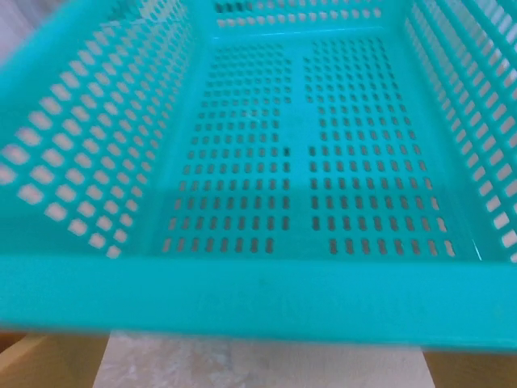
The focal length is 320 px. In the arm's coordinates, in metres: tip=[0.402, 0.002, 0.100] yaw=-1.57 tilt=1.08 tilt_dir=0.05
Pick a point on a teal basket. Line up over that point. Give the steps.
Teal basket: pixel (261, 169)
Where the gripper would land: (257, 306)
Offset right in the image ~ -0.006 m
Offset up in the image ~ 0.124 m
Image right, in the arm's axes = (cos(yaw), sin(yaw)) = (cos(-1.57), sin(-1.57)) = (0.001, -1.000)
Image up, in the arm's axes = (-sin(yaw), cos(yaw)) = (1.000, 0.001)
Move = offset right * image right + offset up * image up = -0.006 * (0.001, -1.000) + 0.124 * (1.000, 0.001) = (0.124, 0.006) m
Goal = tip + move = (0.402, 0.002) + (0.124, 0.006) = (0.526, 0.008) m
Distance to move = sqrt(0.124**2 + 0.006**2) = 0.124 m
Lined up to begin with (within 0.02 m)? 0.124 >= 0.02, so no
